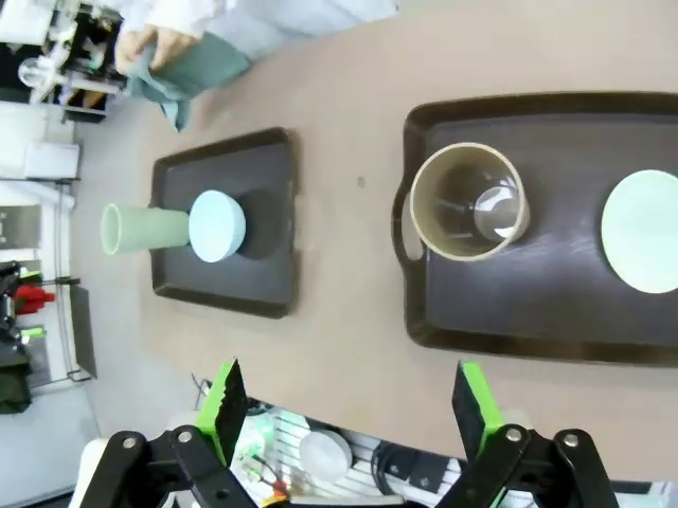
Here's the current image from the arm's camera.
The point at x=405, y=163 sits 445 millimetres from the camera.
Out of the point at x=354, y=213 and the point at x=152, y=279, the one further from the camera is the point at x=152, y=279.
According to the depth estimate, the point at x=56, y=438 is 2929 millimetres from the camera.
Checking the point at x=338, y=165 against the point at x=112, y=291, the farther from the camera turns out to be the point at x=112, y=291.
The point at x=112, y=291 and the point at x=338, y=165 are 2906 millimetres apart.
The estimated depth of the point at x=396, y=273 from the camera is 483 millimetres.
